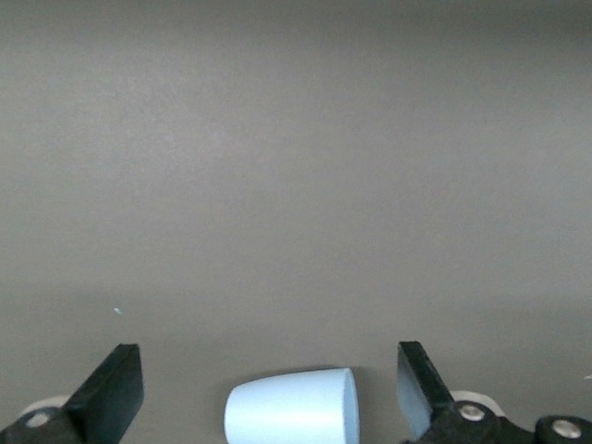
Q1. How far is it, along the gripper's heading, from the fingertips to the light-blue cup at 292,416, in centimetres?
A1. 17.9

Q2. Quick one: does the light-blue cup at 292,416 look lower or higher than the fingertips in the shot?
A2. lower

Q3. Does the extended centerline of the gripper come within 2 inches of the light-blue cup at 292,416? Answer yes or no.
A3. no

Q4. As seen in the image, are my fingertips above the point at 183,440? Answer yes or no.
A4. yes

